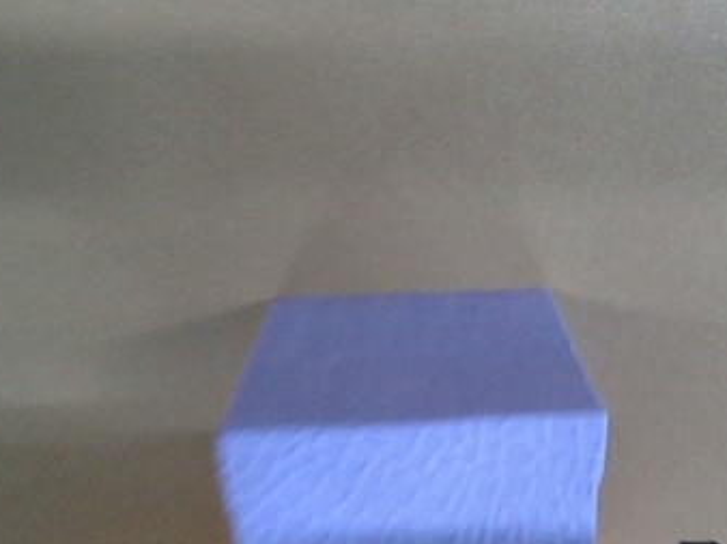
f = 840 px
Q: Is it the case that the matte purple cube at column 416, row 502 is closer to the camera than the spot at pixel column 140, row 435?
a) Yes
b) No
A: a
Q: Is it the case that the spot at pixel column 398, row 398 is closer to the camera than the spot at pixel column 596, row 364?
a) No
b) Yes
A: b
Q: how far between the matte purple cube at column 416, row 502 and the spot at pixel column 140, row 435
a) 1.8 inches
b) 3.6 inches
A: b
